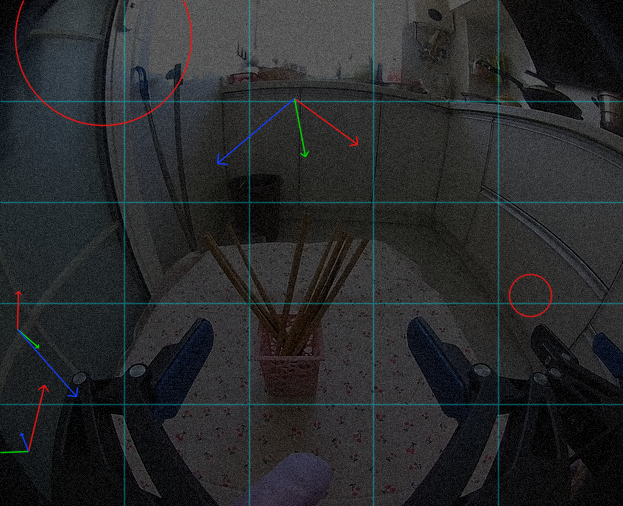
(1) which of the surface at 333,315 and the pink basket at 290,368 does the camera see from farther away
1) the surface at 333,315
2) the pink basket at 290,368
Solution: 1)
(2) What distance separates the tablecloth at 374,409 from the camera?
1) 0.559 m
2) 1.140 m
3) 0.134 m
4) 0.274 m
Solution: 4)
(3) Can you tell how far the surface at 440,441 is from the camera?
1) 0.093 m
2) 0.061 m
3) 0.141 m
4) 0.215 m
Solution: 4)
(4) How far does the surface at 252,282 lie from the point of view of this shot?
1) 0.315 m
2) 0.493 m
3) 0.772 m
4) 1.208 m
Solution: 2)
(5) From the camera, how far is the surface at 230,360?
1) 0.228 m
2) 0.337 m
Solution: 2)
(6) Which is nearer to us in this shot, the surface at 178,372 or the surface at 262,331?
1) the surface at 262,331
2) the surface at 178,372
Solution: 2)
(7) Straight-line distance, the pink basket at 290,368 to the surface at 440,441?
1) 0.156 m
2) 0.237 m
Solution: 2)
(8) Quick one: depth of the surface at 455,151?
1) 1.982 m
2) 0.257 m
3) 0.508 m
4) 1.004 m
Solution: 4)
